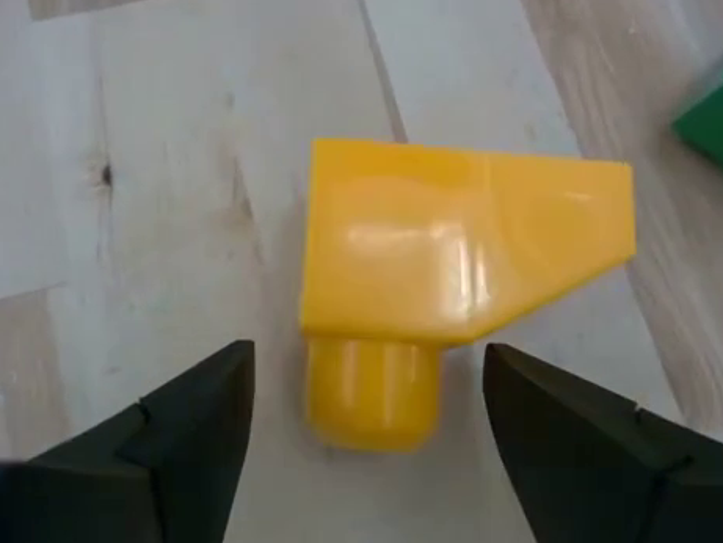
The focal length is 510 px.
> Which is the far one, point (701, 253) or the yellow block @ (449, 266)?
point (701, 253)
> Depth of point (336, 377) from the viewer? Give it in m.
0.091 m
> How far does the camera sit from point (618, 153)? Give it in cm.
14.0 cm
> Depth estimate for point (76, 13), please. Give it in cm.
13.4 cm
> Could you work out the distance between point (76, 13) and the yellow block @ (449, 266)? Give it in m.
0.125 m
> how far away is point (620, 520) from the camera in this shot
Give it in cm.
6.7 cm
